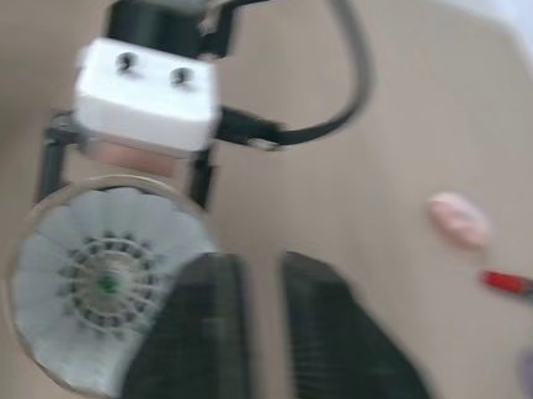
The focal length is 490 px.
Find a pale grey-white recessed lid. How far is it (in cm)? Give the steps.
Pixel: (105, 248)
Endpoints: (36, 361), (157, 182)
Span in pixels = √((157 − 36)² + (361 − 182)²) = 216 px
Real span ≈ 6.3 cm
Depth = focal length × real span ÷ span in pixels = 490 × 6.3 ÷ 216 = 14.3 cm
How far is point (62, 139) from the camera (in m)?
0.205
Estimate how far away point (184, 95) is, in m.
0.157
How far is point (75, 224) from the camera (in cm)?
14.3
